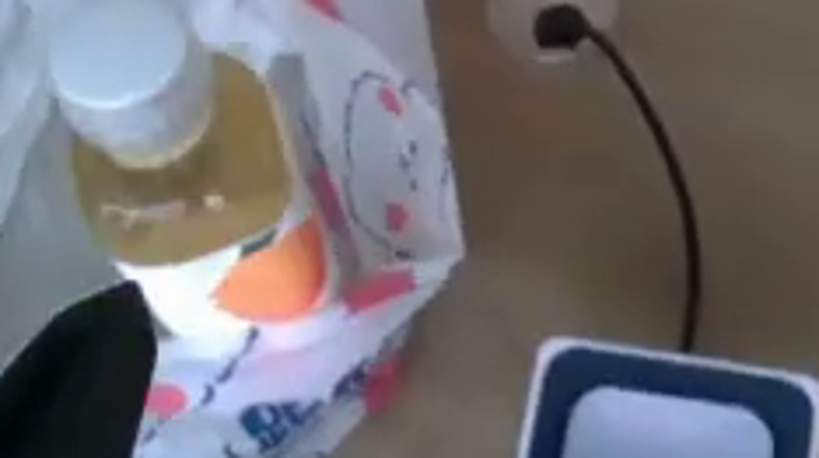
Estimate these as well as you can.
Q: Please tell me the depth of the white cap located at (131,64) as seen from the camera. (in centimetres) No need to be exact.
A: 29 centimetres, roughly.
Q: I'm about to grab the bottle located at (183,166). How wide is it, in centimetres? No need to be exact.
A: Something like 6 centimetres.
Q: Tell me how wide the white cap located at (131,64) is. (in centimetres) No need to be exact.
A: It measures about 4 centimetres.
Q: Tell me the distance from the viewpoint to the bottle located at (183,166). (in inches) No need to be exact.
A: Estimated at 12 inches.
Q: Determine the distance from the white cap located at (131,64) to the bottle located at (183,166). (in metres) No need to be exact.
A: Estimated: 0.03 metres.
